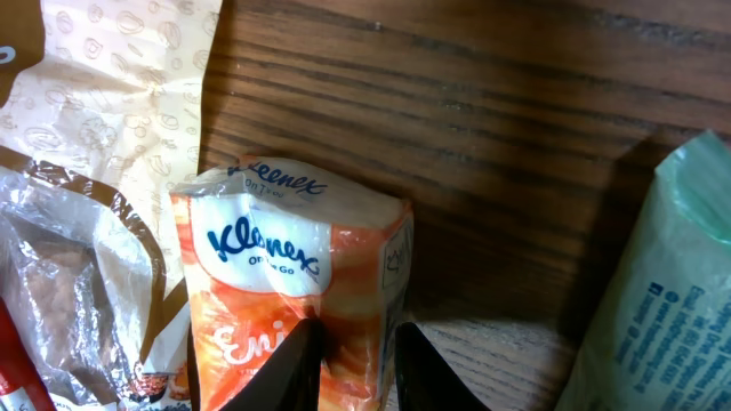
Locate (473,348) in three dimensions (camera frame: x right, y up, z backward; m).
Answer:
(0.030, -0.039, -0.100)

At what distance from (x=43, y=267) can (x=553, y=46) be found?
151mm

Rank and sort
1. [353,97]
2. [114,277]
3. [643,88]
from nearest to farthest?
[643,88], [353,97], [114,277]

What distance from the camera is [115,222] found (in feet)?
0.362

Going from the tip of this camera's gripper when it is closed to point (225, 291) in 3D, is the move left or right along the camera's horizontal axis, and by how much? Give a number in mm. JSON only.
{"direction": "left", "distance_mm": 34}

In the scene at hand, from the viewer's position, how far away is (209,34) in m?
0.086

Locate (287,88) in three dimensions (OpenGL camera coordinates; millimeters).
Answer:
(-19, 29, -93)

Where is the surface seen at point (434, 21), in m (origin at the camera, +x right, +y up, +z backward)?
(0.015, 0.038, -0.076)

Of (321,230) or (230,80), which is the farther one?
(230,80)

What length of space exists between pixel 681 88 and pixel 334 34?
6.9cm

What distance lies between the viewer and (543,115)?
7.5 centimetres

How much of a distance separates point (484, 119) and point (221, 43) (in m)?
0.069

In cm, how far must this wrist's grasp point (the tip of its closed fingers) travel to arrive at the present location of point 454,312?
2.5

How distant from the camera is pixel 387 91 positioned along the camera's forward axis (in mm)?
85

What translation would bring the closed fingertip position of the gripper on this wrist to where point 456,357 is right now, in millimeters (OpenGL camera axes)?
(26, -8, -8)

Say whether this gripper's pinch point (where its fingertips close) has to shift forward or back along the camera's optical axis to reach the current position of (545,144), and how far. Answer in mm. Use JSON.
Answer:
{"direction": "back", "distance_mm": 18}

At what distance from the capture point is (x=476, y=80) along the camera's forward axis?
7.7 cm

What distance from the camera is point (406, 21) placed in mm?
78

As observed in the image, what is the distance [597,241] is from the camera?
0.079 metres

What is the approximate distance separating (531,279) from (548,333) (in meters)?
0.016

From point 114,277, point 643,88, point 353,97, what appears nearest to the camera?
point 643,88

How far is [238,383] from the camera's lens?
0.329 feet

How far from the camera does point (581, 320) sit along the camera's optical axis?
8.6 centimetres

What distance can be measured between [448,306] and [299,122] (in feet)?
0.203

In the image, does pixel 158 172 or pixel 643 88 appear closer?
pixel 643 88

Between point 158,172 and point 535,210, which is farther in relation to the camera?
point 158,172

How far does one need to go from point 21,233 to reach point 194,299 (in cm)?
6.3
